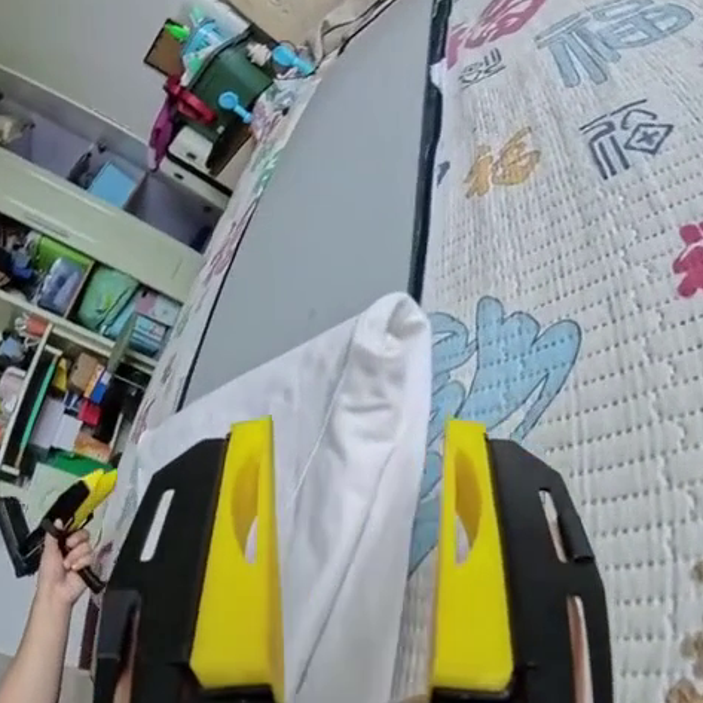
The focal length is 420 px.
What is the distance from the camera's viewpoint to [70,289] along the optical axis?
3.78 meters

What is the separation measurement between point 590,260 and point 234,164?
11.124 feet

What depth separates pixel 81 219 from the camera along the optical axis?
3.83m

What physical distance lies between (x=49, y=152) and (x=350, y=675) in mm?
5703

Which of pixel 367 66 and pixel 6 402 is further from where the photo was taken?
pixel 6 402

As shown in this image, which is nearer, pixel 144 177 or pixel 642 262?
pixel 642 262

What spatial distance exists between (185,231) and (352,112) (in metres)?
4.41

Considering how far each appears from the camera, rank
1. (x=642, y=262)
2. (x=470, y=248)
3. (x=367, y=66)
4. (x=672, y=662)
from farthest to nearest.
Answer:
(x=367, y=66)
(x=470, y=248)
(x=642, y=262)
(x=672, y=662)

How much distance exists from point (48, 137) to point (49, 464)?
3.68 meters

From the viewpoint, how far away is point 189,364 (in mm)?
1138

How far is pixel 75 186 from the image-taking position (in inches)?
151.64

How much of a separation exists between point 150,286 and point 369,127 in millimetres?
3992

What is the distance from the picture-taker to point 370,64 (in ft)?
3.97

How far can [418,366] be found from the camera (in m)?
0.39

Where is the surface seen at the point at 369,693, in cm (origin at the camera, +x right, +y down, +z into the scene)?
(1.3, 26.0, 25.3)

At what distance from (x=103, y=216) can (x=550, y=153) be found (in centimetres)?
472.6

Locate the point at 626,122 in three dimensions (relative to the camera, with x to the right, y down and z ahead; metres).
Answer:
(0.277, -0.251, 0.358)

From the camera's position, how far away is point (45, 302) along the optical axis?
360.4cm

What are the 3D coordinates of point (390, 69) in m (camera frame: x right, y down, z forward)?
(0.096, -0.748, 1.000)

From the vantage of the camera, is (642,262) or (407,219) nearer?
(642,262)

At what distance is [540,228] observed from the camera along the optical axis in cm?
39.0

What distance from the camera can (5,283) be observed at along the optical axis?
3.37 m

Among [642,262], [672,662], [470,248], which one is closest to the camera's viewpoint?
[672,662]
